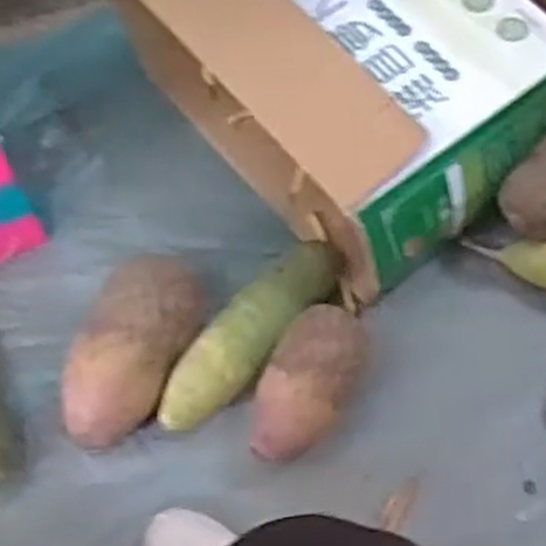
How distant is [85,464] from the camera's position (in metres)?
0.835

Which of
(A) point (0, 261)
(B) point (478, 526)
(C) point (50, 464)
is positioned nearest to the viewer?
(B) point (478, 526)

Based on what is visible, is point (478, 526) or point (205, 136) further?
point (205, 136)

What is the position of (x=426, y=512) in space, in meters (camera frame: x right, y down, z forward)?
(0.126, 0.198, 0.752)

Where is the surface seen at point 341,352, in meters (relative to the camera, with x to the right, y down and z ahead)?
(0.058, 0.066, 0.781)

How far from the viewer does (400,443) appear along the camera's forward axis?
78.8 cm

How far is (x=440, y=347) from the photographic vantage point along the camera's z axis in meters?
0.841

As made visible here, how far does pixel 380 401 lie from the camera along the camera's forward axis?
0.812 m

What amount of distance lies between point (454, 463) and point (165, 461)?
25.0 cm

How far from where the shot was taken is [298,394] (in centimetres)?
75.3

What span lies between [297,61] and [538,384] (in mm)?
351

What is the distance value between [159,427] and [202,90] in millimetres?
365

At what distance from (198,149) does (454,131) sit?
307 mm

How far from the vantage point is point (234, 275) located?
90.2 cm

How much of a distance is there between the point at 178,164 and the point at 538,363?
1.361 feet

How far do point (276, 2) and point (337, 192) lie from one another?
0.208m

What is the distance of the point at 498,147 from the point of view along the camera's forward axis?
0.811 meters

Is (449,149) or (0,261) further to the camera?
(0,261)

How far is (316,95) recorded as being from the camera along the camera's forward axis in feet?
2.714

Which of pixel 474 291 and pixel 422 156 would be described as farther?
pixel 474 291

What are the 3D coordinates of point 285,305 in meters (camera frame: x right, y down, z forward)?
(0.012, 0.029, 0.825)

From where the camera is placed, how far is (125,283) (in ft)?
2.652

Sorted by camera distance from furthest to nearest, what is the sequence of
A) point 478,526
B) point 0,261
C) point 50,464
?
point 0,261 → point 50,464 → point 478,526
